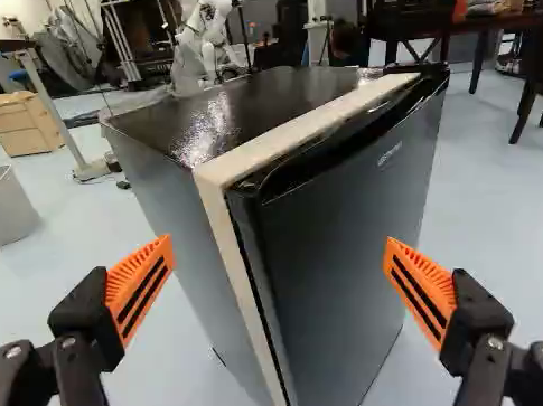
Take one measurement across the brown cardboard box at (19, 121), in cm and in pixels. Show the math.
Real size ≈ 69.7 cm
Edges: (3, 94), (39, 152)
Apparent size = sqrt((39 - 3)^2 + (152 - 94)^2) = 68 px
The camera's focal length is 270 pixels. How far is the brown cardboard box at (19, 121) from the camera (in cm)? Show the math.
Depth = focal length * real size / apparent size = 270 * 69.7 / 68 = 276.8 cm
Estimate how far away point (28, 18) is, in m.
6.30
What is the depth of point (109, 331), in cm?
11.3
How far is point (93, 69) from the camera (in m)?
6.64
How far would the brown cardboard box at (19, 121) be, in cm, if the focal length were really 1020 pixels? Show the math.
Depth = focal length * real size / apparent size = 1020 * 69.7 / 68 = 1045.5 cm
